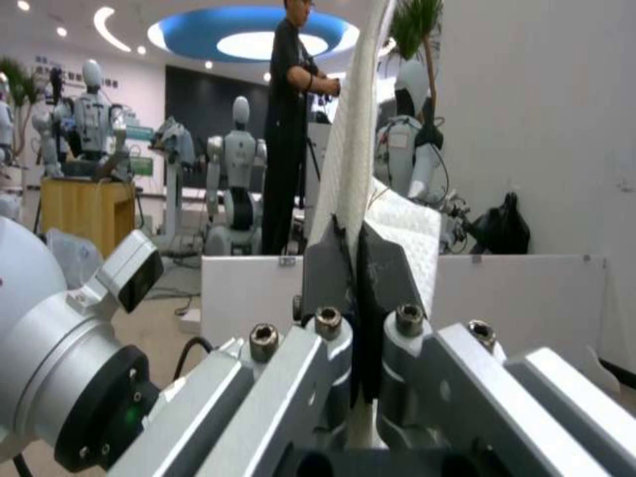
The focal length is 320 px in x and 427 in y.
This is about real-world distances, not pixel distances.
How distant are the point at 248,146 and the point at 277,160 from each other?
754mm

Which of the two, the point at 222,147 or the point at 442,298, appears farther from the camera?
the point at 222,147

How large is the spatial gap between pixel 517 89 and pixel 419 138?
82.5cm

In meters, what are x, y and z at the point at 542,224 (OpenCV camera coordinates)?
(1.151, -0.058, 1.661)

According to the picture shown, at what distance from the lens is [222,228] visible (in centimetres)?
269.4

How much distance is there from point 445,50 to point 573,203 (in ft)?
3.927

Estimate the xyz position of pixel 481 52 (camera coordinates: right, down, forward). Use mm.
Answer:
(1010, -877, 2006)

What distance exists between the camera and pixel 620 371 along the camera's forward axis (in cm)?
135.4

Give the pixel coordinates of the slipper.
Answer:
(354, 152)

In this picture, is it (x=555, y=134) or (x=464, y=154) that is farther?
(x=464, y=154)

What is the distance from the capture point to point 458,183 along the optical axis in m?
2.179

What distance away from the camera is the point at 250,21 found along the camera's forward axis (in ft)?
17.848

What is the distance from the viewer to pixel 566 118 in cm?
157.1

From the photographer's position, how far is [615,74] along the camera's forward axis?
4.581 feet

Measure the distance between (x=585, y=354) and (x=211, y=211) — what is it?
268.6cm

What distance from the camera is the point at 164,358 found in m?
1.257

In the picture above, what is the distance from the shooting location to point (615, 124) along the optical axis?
54.93 inches

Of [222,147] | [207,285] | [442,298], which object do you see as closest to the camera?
[207,285]
